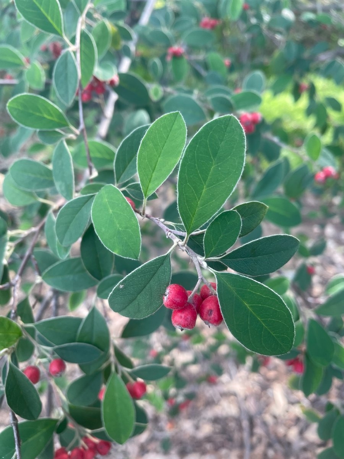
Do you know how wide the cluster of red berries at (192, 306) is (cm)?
1.6cm

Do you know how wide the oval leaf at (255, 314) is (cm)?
1.5cm

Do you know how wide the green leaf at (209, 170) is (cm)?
1.5cm

